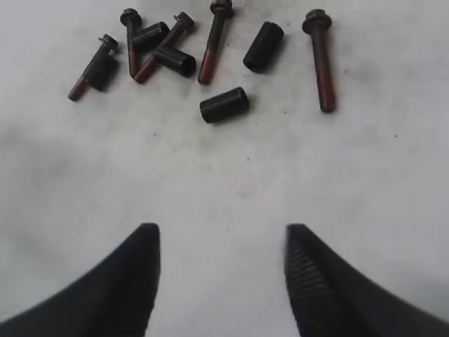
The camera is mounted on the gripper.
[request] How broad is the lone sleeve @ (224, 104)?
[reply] Roughly 0.8 in.
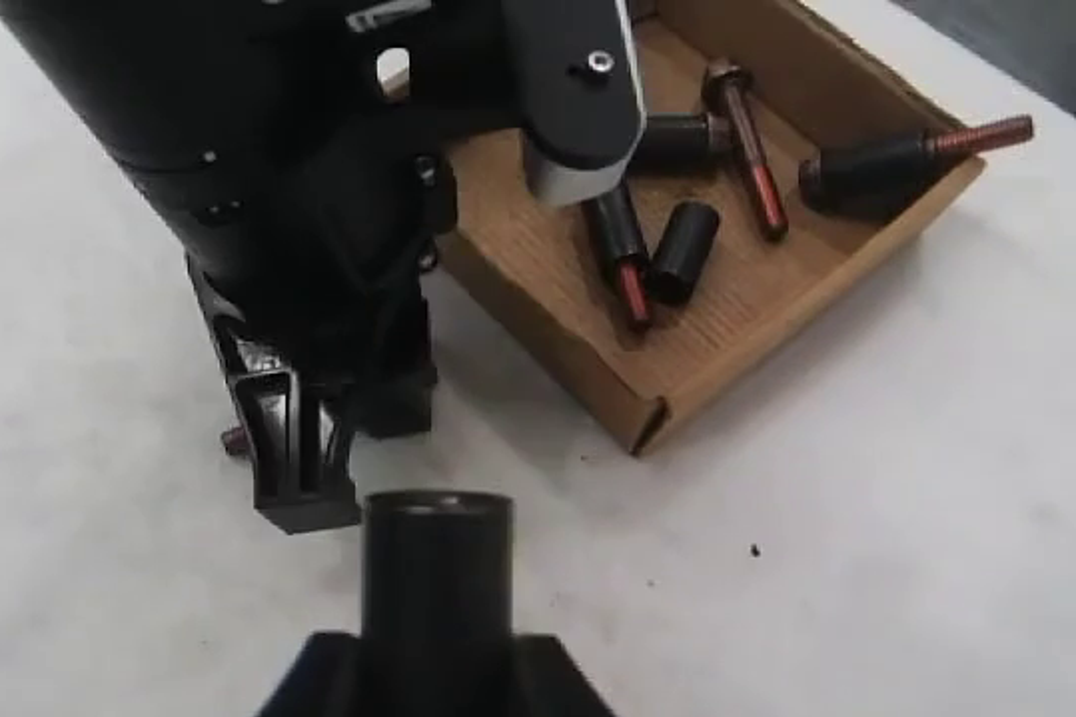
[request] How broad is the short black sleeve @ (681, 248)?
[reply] Roughly 0.7 in.
